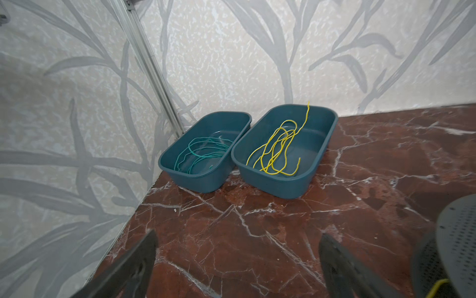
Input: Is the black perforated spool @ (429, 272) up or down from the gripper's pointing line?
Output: down
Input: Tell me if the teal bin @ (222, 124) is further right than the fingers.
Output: no
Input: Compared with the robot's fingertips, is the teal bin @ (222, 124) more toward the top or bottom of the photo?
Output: top
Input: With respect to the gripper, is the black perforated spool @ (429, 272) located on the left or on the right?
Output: right
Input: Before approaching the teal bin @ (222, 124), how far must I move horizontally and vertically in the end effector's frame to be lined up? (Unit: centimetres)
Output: left: 4.0 cm / down: 8.4 cm
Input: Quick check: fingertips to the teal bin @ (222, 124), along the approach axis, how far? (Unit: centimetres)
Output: roughly 43.4 cm
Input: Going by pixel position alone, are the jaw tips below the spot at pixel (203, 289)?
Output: no
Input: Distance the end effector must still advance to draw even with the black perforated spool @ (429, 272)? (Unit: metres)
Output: roughly 0.049 m
